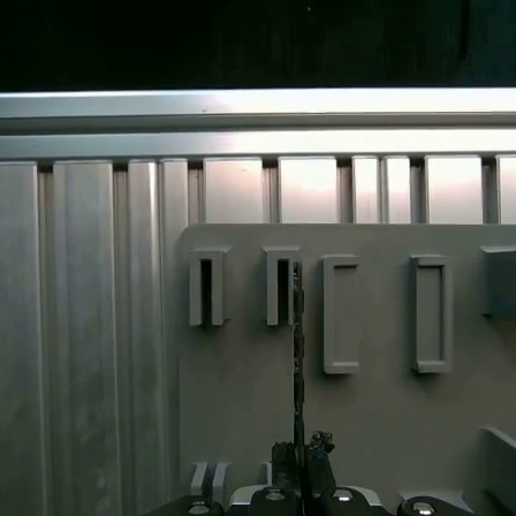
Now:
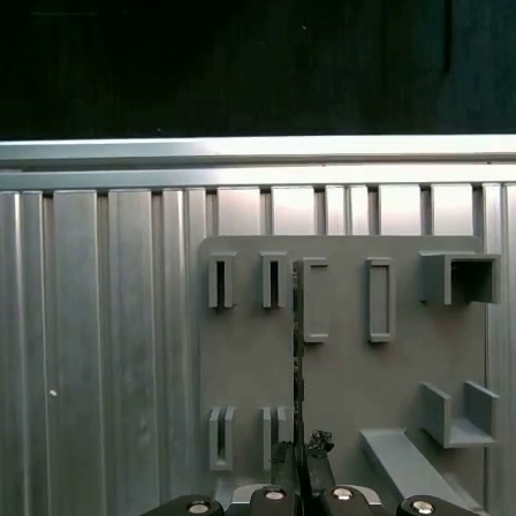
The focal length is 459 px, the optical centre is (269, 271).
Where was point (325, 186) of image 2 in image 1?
[352, 156]
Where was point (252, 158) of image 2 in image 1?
[252, 118]
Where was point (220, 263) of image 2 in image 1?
[206, 262]
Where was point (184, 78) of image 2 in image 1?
[179, 63]
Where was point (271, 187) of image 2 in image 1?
[278, 157]
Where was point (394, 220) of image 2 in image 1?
[446, 204]
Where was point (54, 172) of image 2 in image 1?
out of view
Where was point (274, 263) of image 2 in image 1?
[284, 262]
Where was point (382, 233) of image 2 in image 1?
[431, 221]
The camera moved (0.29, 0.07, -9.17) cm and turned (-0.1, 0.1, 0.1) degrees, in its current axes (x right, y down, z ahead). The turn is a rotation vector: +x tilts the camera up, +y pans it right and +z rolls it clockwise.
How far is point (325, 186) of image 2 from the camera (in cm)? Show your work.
Same point in image 1: (352, 156)
Lens distortion: small
With the camera's turn undone = (352, 156) rotated by (0.1, -0.1, -0.1) degrees = (351, 155)
Shift in y = 155 - 186 = -31 px
Pixels from centre = 155 - 271 = -116 px
Depth = (focal length * move down - pixels from centre * move ahead) / shift = (459 * 0.07 - (-116) * (-9.17)) / (-31) = (32.13 - 1063.72) / (-31) = -1031.59 / (-31) = 33.3 cm
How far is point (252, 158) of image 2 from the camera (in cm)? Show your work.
Same point in image 1: (252, 118)
Lens distortion: small
With the camera's turn undone = (252, 118) rotated by (0.1, -0.1, -0.1) degrees = (251, 117)
Shift in y = 117 - 158 = -41 px
Pixels from centre = 117 - 271 = -154 px
Depth = (focal length * move down - pixels from centre * move ahead) / shift = (459 * 0.07 - (-154) * (-9.17)) / (-41) = (32.13 - 1412.18) / (-41) = -1380.05 / (-41) = 33.7 cm
